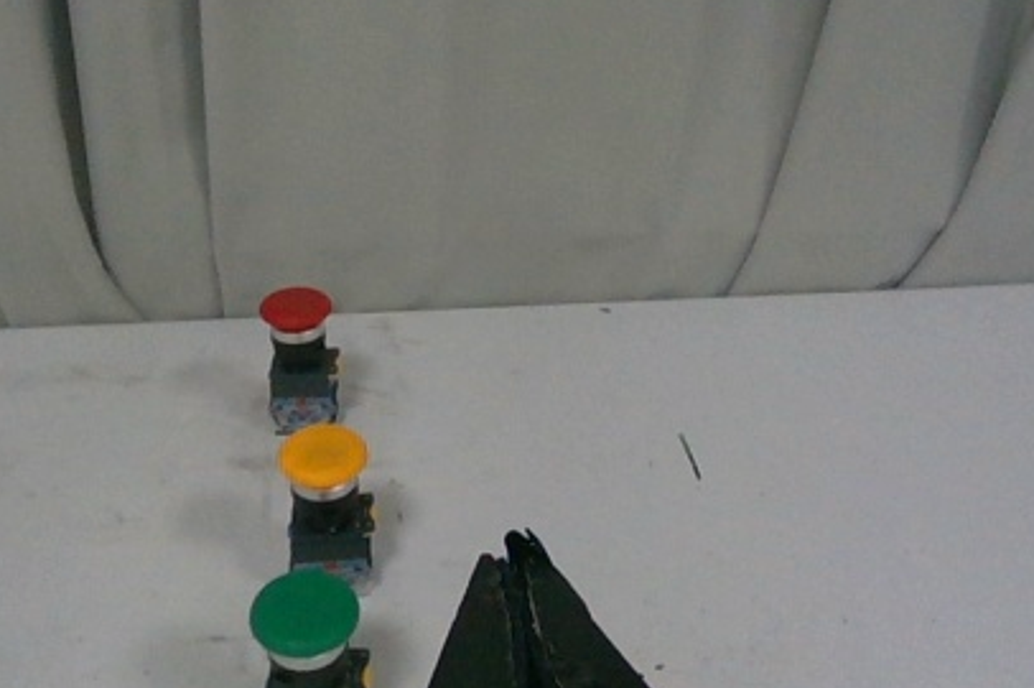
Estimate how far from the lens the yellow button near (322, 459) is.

about 16.6 inches

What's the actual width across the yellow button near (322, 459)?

about 1.4 inches

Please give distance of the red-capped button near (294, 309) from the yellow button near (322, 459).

about 4.9 inches

